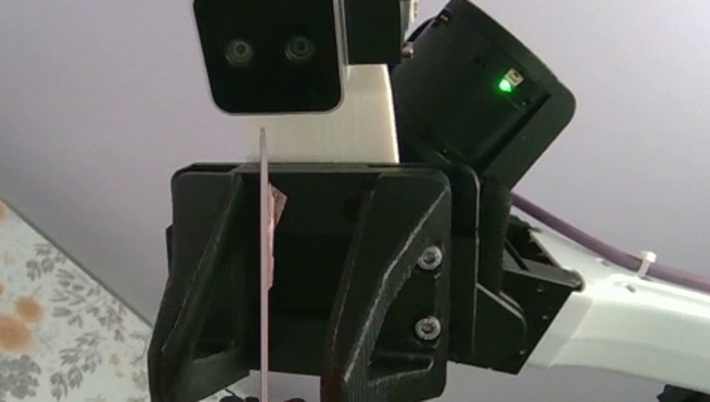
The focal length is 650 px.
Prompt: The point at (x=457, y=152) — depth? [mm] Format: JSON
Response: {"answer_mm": 268}

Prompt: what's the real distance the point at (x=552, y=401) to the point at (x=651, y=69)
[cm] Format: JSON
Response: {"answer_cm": 38.0}

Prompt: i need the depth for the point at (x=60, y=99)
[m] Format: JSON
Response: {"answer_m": 0.703}

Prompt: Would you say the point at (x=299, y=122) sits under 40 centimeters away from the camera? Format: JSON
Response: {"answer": true}

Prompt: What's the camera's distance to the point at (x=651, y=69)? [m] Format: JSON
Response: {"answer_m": 0.669}

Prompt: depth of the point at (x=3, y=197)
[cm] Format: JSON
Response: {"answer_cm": 69.6}

